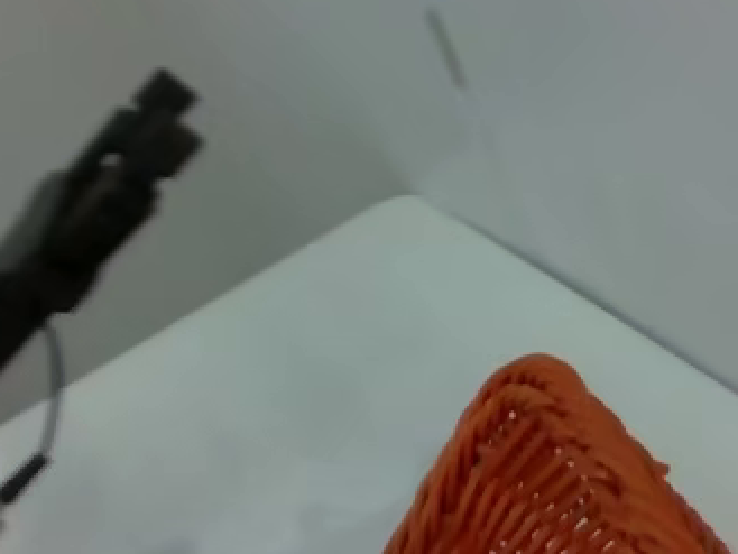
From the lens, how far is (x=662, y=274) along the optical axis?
1.948 feet

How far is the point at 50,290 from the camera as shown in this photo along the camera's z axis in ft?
1.689

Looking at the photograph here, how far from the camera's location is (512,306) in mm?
758

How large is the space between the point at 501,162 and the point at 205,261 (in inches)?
16.72

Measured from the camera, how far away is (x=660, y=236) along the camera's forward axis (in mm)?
572

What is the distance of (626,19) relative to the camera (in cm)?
47.6

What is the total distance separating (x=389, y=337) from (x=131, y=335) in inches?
13.08

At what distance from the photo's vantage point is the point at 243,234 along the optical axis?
3.567ft

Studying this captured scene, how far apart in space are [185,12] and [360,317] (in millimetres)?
351

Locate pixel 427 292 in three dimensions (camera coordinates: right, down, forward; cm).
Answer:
(3.5, 0.9, 81.3)

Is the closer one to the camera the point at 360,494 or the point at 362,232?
the point at 360,494

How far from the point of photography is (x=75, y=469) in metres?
0.826

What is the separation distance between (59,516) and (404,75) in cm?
31.8

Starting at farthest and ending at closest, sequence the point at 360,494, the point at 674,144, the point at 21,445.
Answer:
the point at 21,445
the point at 360,494
the point at 674,144

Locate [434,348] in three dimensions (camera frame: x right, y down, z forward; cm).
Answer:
(3.6, 4.0, 75.7)

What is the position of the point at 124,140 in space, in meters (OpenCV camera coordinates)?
(-0.091, -0.051, 0.515)

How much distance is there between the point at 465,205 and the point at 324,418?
0.160 metres

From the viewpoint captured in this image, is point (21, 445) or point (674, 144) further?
point (21, 445)

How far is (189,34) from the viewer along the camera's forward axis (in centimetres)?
106.4

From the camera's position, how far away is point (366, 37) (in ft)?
2.511

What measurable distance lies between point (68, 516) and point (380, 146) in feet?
1.002

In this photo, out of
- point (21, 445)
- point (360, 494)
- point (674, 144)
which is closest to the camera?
point (674, 144)
